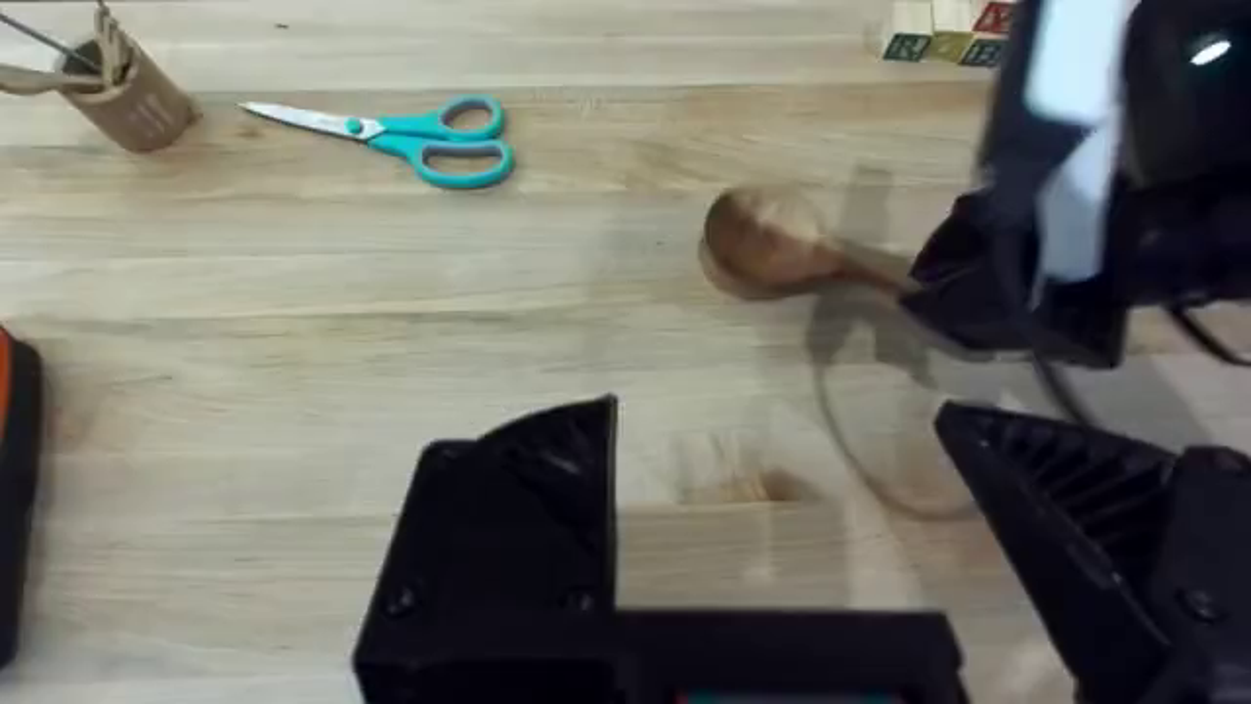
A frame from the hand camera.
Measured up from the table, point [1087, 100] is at 25.7 centimeters.
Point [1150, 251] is 17.4 centimeters above the table.
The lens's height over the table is 46.6 centimeters.
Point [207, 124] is 0.0 centimeters above the table.
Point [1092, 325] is 14.8 centimeters above the table.
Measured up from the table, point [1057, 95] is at 25.6 centimeters.
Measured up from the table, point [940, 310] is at 10.1 centimeters.
